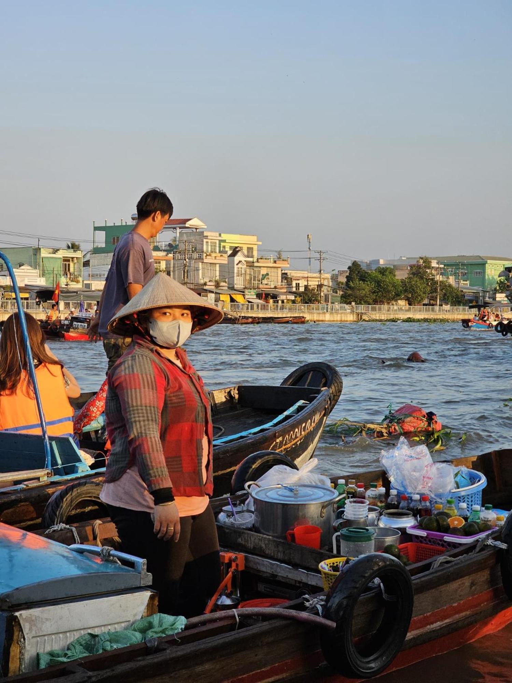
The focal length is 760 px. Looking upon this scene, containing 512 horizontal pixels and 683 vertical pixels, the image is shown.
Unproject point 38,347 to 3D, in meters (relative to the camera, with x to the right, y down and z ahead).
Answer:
(-1.56, 0.04, 5.46)

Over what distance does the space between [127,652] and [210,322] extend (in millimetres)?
1553

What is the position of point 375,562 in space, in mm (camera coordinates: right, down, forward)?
(544, 1007, 3471)

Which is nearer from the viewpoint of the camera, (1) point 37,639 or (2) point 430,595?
(1) point 37,639

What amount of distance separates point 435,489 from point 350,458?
651cm

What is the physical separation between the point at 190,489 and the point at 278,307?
69009 mm

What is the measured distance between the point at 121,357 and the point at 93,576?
904mm

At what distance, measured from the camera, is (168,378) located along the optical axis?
329 centimetres

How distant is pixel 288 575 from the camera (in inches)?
158

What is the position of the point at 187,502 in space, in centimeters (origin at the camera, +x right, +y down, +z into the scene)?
(-30, 71, 339)

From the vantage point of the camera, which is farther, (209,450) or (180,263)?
(180,263)

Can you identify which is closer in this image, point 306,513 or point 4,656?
point 4,656

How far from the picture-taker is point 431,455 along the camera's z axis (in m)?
11.9

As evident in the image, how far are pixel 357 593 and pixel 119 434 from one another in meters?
1.26

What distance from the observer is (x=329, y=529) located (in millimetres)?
4402

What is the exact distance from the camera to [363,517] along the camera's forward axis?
437cm

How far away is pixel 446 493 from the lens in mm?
4918

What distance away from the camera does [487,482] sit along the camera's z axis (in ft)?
21.0

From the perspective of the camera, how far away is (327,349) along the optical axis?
37.7 m

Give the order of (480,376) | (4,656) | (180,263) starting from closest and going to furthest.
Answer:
(4,656) → (480,376) → (180,263)

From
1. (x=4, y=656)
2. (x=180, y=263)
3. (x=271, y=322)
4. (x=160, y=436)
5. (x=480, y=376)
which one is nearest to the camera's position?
(x=4, y=656)

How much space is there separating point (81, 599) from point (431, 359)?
30.1 metres

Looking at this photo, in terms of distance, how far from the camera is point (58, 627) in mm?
2832
